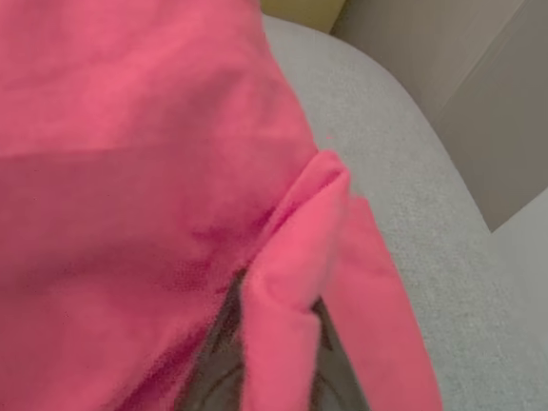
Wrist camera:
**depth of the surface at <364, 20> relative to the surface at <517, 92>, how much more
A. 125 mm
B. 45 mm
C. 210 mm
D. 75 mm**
D.

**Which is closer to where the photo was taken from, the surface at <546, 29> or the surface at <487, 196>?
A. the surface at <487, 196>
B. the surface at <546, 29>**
B.

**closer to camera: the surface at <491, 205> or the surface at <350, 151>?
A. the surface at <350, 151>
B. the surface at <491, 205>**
A.

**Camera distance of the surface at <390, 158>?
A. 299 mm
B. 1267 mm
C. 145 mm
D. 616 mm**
A.

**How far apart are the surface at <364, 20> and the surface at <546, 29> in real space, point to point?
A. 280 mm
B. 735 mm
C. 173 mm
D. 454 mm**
C.

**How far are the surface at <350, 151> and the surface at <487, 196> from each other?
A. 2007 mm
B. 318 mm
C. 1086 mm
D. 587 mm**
B.

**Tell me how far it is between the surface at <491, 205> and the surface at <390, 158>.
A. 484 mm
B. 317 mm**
B.

